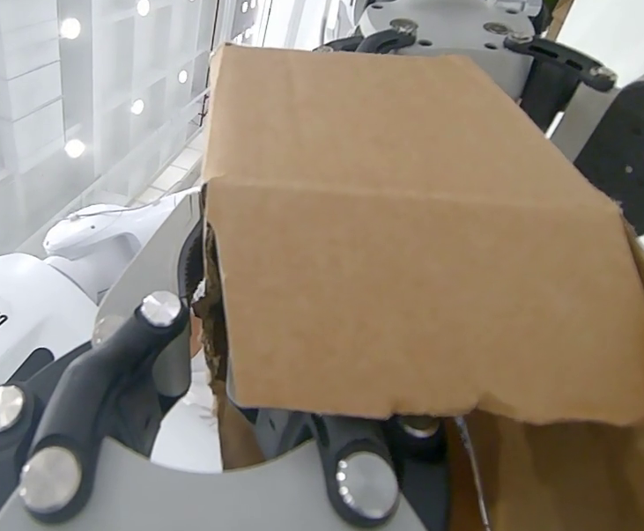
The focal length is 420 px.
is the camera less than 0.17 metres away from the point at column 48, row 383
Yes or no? yes
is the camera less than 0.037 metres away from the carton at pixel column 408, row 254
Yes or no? no
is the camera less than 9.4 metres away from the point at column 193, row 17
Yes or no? yes
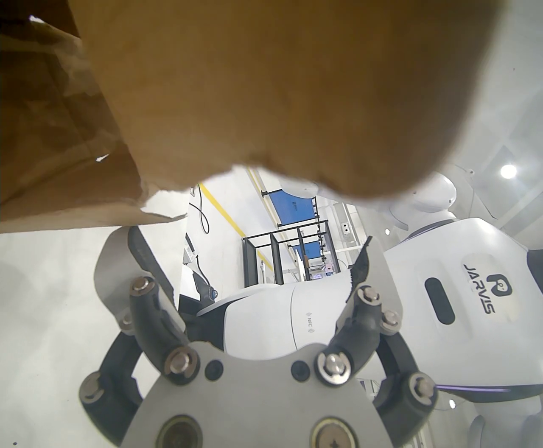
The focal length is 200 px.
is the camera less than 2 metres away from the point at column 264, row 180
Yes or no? no
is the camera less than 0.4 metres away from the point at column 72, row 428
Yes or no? yes
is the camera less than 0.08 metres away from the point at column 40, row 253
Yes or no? no
